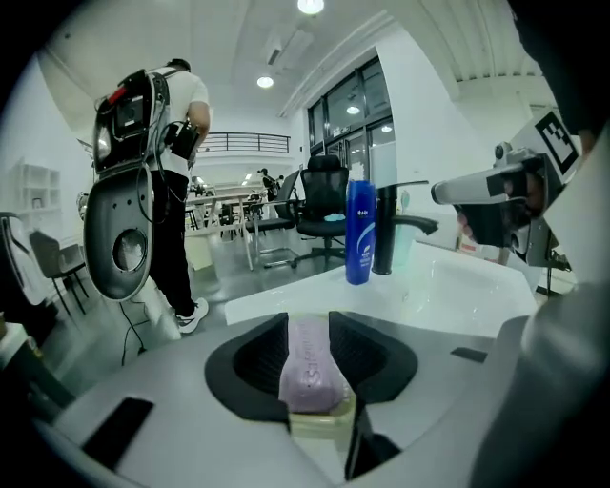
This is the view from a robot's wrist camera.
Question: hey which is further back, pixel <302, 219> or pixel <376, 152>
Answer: Pixel <376, 152>.

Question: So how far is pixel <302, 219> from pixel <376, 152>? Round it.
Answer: 9 feet.

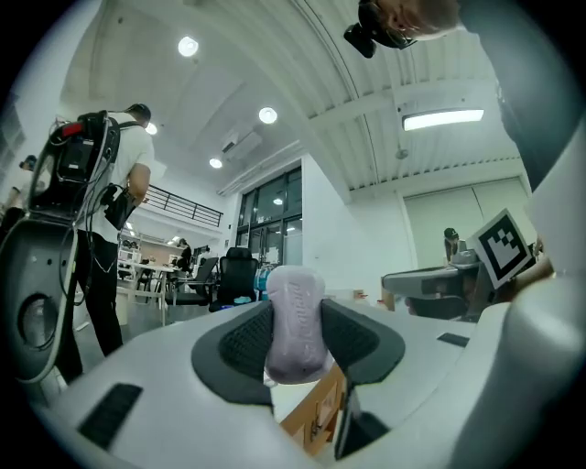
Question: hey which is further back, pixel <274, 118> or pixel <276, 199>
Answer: Pixel <276, 199>.

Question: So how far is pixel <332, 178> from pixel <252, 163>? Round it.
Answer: 14 feet.

